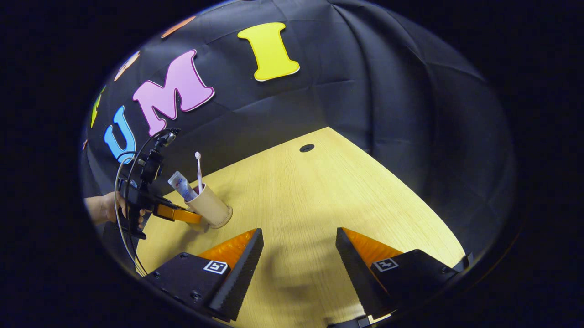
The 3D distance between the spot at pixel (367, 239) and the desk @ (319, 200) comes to one hundred ninety-two millimetres.
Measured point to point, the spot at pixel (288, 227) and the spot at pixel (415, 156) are five hundred eight millimetres apart.
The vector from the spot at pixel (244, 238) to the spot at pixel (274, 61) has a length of five hundred sixty-two millimetres.
